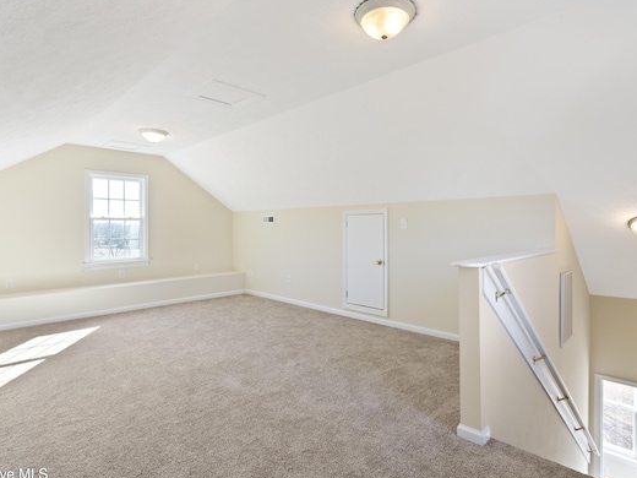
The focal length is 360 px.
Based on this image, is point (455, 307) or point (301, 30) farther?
point (455, 307)

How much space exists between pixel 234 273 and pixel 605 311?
229 inches

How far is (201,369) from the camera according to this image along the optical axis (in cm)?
337

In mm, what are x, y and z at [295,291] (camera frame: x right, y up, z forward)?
(-375, -888, 6094)

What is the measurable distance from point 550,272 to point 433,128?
172 cm

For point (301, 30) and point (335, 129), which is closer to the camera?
point (301, 30)

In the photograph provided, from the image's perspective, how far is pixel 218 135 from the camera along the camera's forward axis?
486 centimetres

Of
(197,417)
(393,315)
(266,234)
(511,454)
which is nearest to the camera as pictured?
(511,454)

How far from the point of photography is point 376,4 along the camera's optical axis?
1.89 meters

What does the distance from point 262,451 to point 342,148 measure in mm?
3068

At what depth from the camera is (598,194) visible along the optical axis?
303 centimetres

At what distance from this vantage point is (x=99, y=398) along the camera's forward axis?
2.83 meters

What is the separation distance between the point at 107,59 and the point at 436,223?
3506mm

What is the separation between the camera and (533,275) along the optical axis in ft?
9.51

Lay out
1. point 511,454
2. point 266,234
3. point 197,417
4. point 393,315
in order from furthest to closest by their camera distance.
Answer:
point 266,234 > point 393,315 > point 197,417 > point 511,454

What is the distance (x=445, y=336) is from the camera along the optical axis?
4143mm

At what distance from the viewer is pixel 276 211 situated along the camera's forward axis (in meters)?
6.41

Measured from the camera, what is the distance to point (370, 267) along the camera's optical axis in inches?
194

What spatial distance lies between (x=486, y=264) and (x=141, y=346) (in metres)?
3.71

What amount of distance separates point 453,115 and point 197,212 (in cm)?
527

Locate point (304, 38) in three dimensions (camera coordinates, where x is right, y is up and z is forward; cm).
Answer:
(-9, 131, 231)

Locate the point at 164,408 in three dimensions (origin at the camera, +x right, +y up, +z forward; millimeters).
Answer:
(-1124, -1247, 2664)
